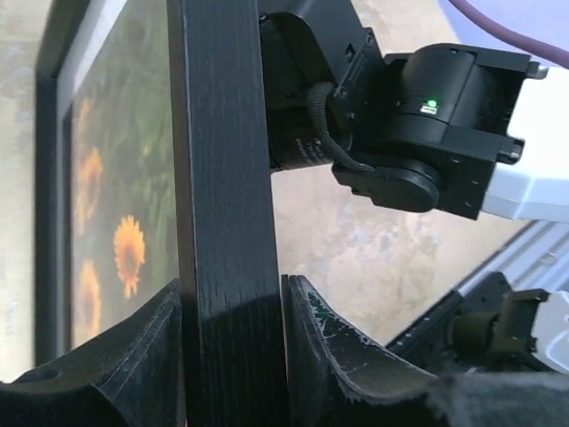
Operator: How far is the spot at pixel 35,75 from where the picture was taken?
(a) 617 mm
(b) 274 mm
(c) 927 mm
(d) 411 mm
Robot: d
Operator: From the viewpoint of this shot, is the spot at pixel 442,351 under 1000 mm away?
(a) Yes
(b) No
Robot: a
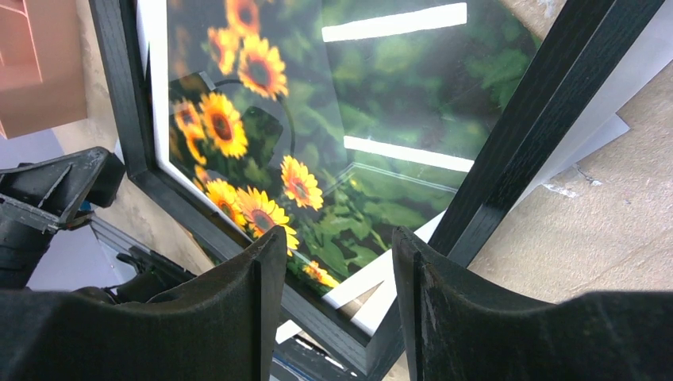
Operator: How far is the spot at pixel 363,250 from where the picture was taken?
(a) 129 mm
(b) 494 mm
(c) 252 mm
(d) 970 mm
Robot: c
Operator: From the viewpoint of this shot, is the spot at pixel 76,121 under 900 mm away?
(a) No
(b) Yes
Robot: b
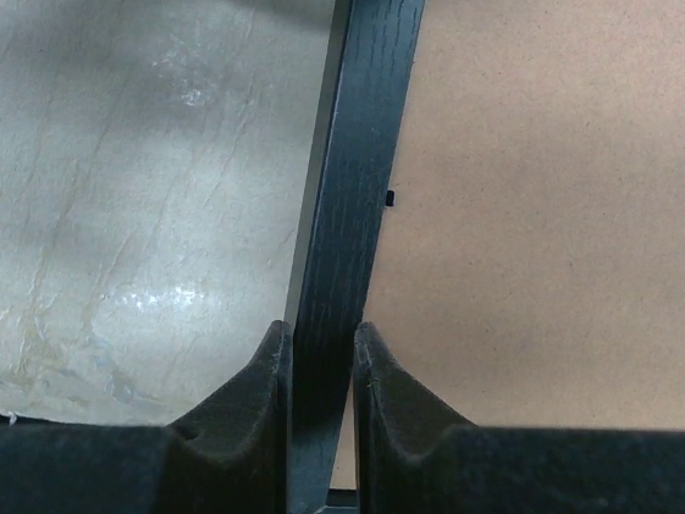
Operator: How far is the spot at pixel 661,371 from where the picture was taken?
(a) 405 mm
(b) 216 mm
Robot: b
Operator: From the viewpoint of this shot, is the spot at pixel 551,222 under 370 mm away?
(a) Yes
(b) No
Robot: a
